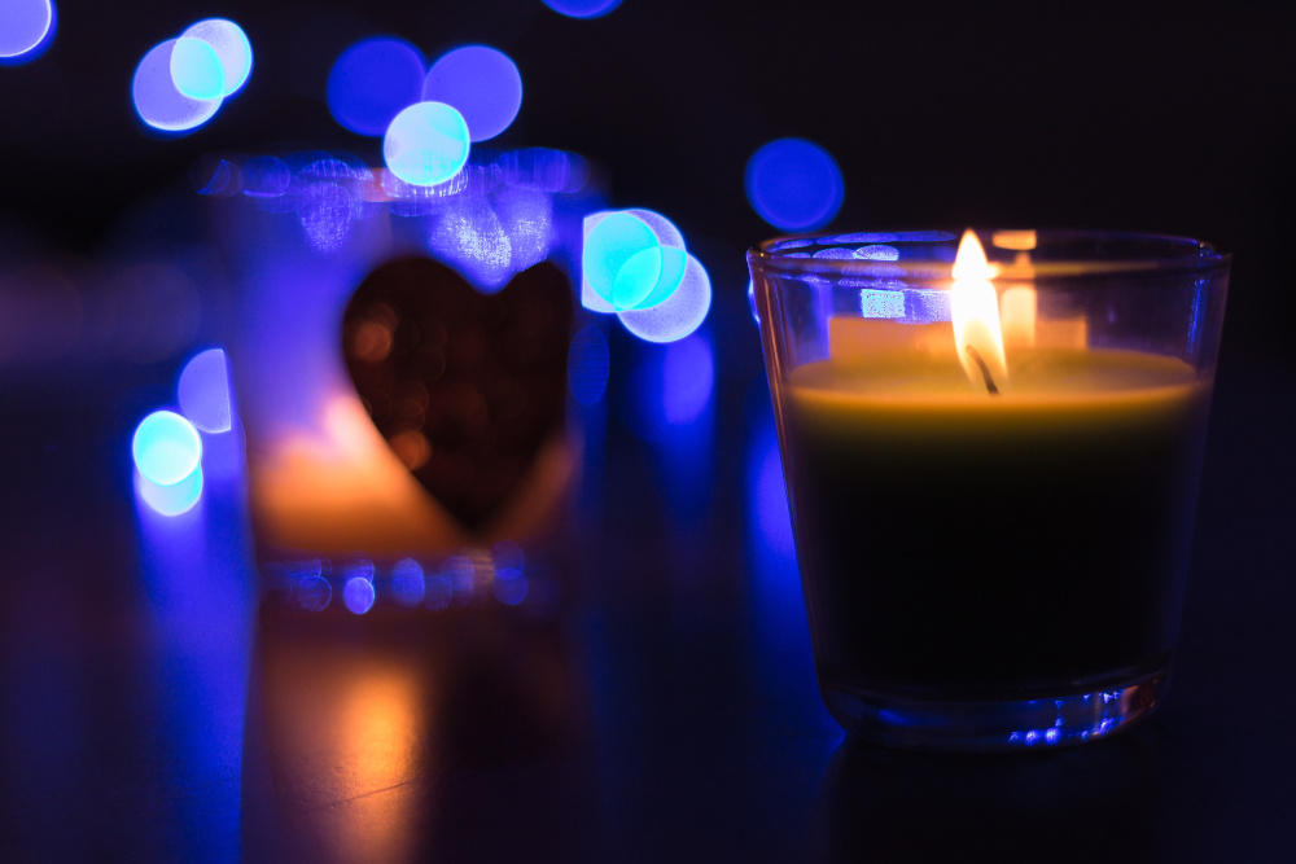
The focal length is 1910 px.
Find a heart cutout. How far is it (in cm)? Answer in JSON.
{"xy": [462, 375], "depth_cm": 38.4}
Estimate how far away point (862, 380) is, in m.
0.305
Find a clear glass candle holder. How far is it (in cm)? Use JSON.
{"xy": [993, 476], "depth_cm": 29.0}
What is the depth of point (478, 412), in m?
0.390
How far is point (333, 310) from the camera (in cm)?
38.3
